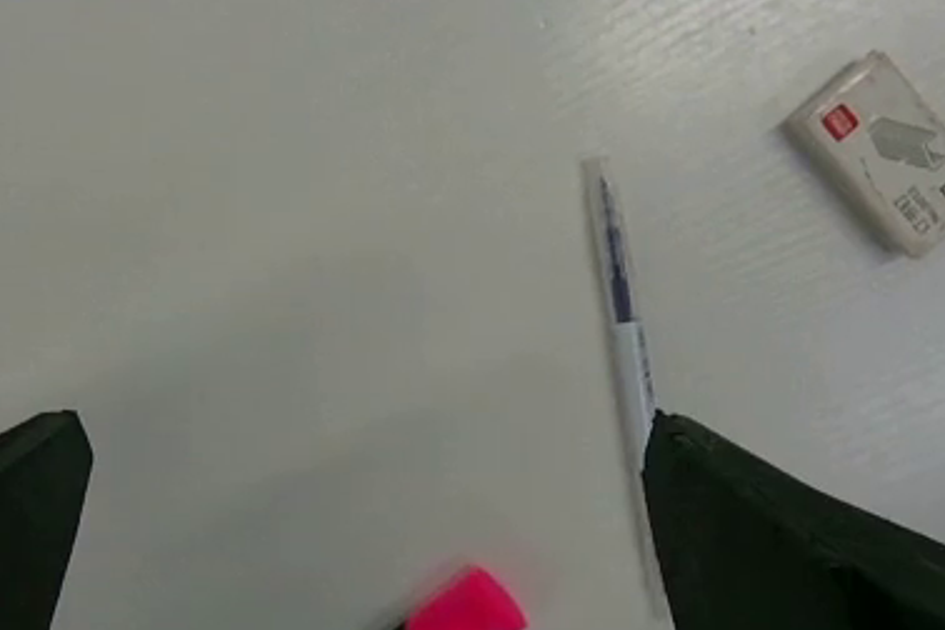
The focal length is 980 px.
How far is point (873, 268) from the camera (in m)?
0.30
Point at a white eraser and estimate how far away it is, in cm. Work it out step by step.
Position in the image: (871, 131)
Edge pixels: (845, 194), (937, 117)
Span in pixels = √((937 − 845)² + (194 − 117)²) = 120 px
True span ≈ 3.3 cm
Distance from the camera = focal length × true span / span in pixels = 980 × 3.3 / 120 = 26.9 cm
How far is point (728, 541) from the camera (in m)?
0.11
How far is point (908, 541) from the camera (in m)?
0.09
